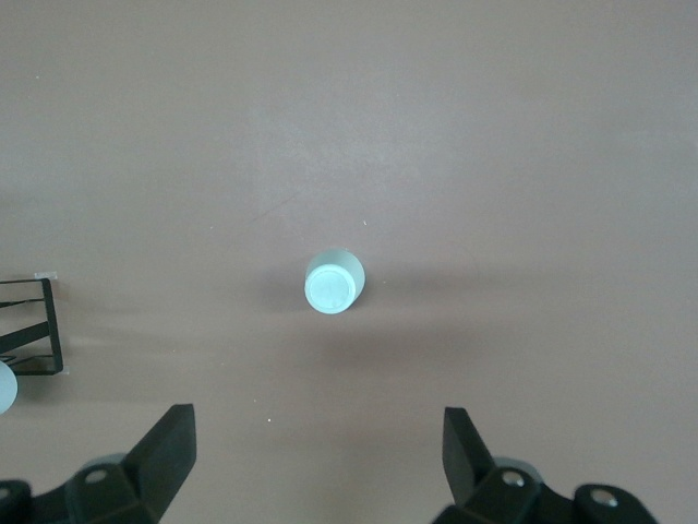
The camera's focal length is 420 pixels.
Give the straight-line distance between the light blue cup at [335, 277] and the tool tip. Tell me briefly.
Answer: I'd put it at 30.0 cm.
